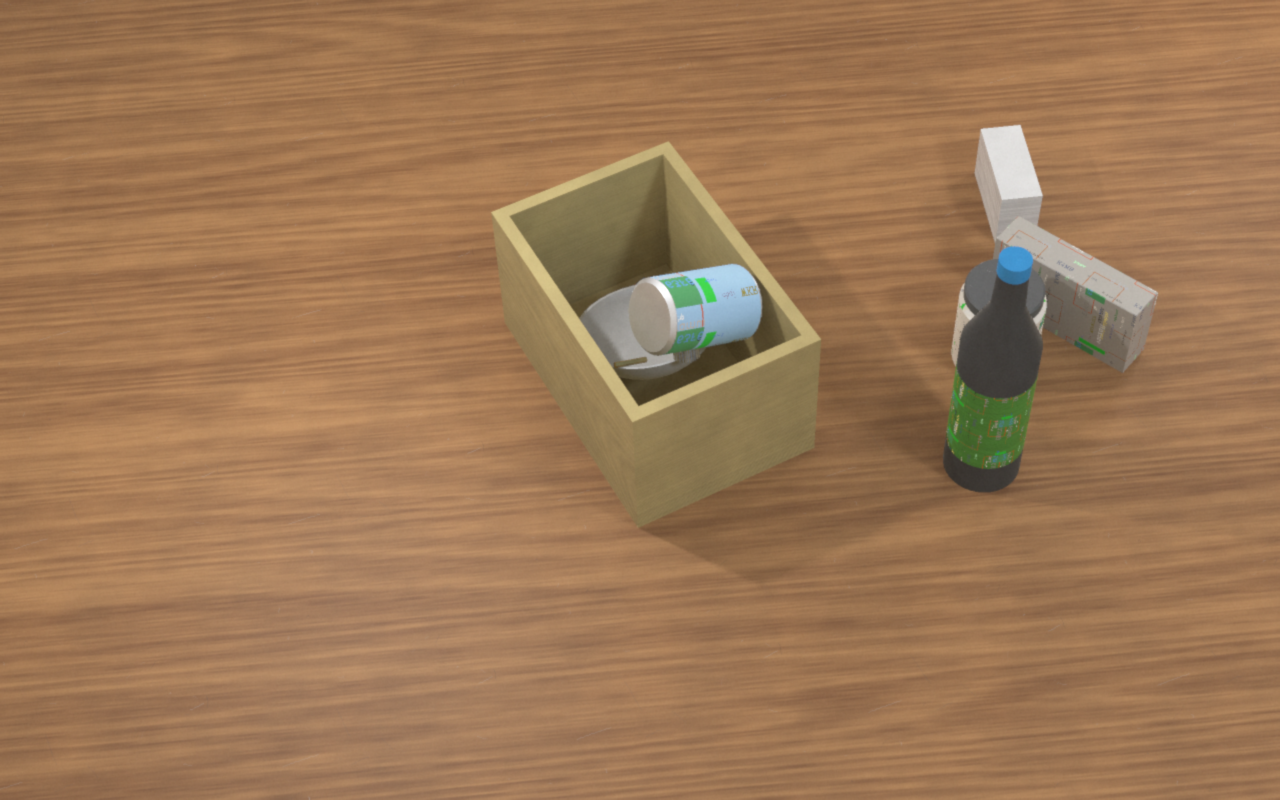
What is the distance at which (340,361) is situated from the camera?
216.4 centimetres

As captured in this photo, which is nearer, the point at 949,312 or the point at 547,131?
the point at 949,312

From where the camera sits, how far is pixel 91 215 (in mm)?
2303

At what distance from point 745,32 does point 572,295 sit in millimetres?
464

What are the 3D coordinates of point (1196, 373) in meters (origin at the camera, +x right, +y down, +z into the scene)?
(0.569, -0.027, 2.122)

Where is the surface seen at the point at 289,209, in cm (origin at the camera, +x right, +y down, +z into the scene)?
(-38.9, -21.1, 230.0)

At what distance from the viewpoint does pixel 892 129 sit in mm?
2351

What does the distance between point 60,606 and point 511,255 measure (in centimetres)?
55.1

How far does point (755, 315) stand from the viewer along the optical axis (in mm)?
1974

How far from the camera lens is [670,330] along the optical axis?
192.1 cm

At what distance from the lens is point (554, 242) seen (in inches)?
83.27

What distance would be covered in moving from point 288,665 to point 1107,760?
75.5 cm

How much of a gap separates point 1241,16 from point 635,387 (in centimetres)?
89.9

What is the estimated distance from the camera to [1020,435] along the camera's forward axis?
1.983m

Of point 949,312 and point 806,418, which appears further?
point 949,312

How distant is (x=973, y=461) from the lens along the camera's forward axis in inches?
78.86

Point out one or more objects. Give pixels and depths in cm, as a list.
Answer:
- box (1085, 296): 208.7 cm
- bottle (994, 383): 190.4 cm

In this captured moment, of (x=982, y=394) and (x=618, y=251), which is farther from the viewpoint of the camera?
(x=618, y=251)
